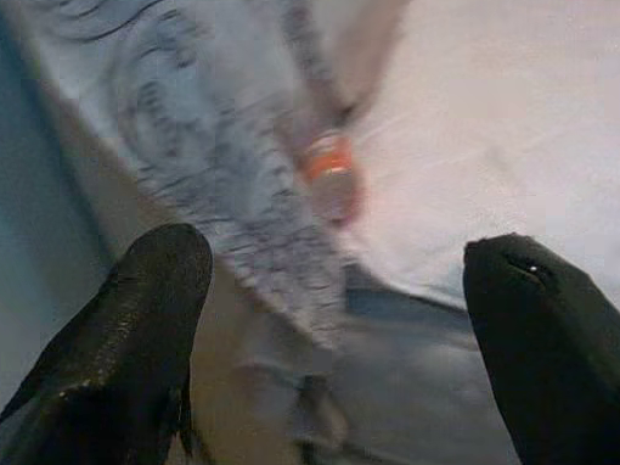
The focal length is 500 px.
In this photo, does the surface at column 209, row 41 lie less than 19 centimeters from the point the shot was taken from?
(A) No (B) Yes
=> A
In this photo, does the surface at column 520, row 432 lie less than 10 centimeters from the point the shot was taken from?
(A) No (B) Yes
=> B
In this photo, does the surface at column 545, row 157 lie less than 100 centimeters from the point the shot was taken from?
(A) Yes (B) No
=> A
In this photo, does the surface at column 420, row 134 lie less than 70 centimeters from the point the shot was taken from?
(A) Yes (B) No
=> A
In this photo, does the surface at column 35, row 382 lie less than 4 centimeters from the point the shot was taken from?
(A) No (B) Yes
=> A
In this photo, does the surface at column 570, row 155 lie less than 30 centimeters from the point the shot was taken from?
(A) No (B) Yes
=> A
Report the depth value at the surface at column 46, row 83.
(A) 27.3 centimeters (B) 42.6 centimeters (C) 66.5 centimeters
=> A
